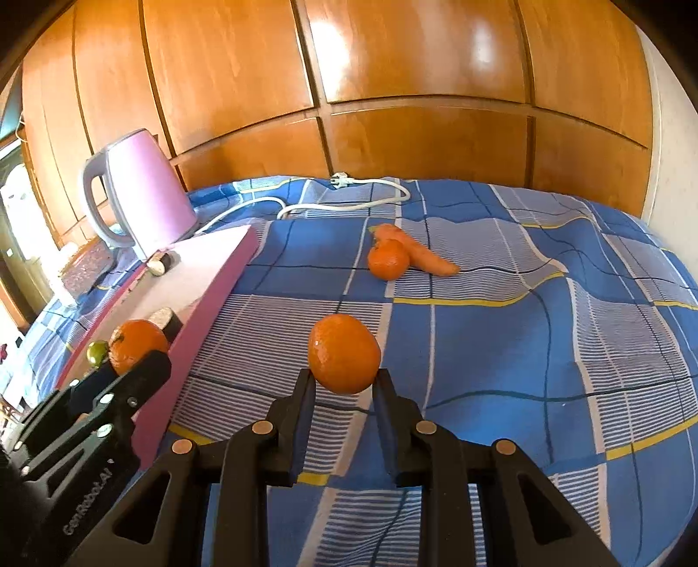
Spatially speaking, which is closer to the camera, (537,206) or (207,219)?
(537,206)

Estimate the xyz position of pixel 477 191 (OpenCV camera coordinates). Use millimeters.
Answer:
(216, -180, 363)

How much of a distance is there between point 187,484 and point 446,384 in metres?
0.149

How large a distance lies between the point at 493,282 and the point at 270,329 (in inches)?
8.04

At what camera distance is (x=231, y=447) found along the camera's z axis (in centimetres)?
6.6

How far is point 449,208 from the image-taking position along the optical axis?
0.333 m

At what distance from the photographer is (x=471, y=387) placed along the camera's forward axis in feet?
0.484

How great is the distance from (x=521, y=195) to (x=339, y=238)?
32.3 centimetres

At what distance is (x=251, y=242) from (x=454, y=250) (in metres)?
0.237

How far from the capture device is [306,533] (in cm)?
8.8

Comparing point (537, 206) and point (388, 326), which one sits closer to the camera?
point (388, 326)

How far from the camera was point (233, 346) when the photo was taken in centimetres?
21.0

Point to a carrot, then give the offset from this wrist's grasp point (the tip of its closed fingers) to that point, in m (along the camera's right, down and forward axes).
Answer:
(425, 255), offset (0.077, -0.082, 0.111)

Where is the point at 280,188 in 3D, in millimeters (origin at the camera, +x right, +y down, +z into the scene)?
(-122, -226, 479)

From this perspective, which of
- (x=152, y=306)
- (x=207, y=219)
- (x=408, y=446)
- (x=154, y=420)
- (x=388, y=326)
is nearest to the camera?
(x=408, y=446)

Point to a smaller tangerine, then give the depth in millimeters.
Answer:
(343, 354), 107 millimeters

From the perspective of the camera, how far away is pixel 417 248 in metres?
0.244

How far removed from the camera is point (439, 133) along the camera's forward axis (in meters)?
0.378

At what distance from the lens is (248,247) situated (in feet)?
0.992
